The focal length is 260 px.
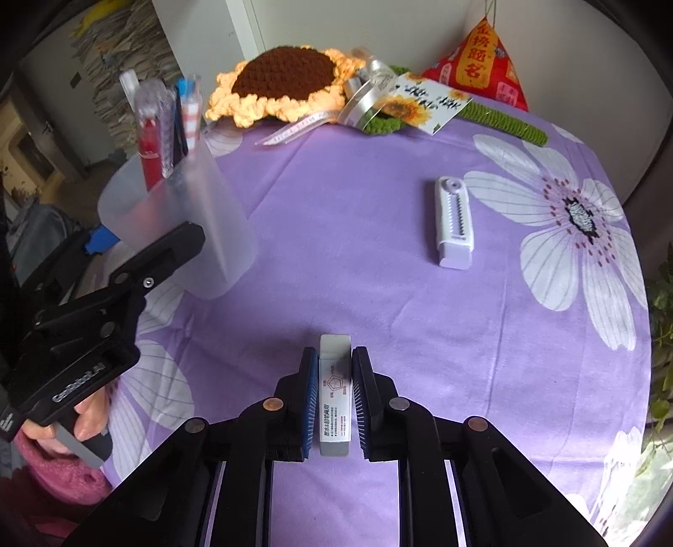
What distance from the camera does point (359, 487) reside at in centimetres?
11.0

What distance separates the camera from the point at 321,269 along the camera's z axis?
169 millimetres

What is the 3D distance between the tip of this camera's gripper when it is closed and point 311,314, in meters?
0.04

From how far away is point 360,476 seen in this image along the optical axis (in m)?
0.11

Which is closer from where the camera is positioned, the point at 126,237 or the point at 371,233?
the point at 126,237

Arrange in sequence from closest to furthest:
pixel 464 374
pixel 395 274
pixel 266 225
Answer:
pixel 464 374 < pixel 395 274 < pixel 266 225

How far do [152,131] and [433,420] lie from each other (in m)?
0.14

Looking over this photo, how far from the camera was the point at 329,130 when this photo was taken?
0.780ft

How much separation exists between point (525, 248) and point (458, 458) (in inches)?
6.54

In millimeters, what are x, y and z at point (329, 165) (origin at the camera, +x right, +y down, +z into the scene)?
(-5, -109, 214)

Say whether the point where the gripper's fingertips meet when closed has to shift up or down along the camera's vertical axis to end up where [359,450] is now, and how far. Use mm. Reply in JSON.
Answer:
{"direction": "down", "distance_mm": 51}

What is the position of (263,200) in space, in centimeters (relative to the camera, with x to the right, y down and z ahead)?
(-5.9, -7.3, 20.4)

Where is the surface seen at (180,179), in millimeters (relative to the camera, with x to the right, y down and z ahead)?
(-72, -50, 98)

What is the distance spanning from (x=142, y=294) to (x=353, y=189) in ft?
0.55

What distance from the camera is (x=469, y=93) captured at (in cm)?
26.4

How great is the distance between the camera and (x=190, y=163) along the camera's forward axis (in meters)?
0.10

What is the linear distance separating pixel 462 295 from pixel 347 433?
10.7 cm

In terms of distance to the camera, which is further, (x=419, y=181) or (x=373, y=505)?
(x=419, y=181)

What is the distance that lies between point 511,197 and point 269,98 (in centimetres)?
26.1

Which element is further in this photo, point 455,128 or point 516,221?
point 455,128

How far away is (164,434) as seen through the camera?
0.13 metres

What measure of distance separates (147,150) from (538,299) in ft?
0.77

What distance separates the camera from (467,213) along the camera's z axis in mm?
158

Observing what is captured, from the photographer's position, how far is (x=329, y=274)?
0.17 metres

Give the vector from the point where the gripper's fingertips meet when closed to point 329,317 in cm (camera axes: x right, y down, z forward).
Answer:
(-0.4, -1.9, 2.6)

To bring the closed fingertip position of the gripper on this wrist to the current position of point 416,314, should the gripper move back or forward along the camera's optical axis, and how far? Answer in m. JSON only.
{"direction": "forward", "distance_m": 0.019}

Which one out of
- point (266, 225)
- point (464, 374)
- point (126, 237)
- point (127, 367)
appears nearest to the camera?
point (127, 367)
